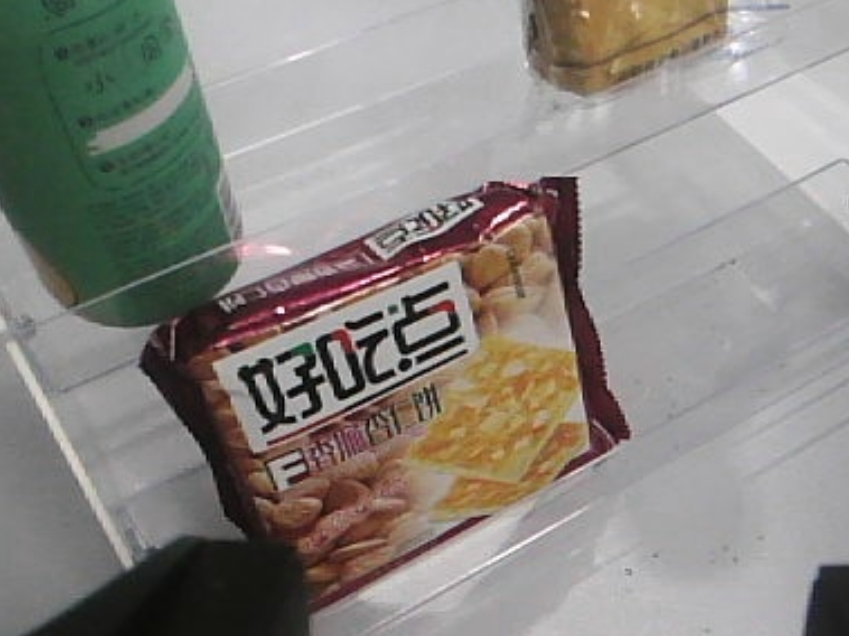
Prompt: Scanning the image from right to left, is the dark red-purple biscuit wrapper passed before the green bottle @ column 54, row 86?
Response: yes

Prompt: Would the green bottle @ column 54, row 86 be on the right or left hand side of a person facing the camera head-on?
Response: right

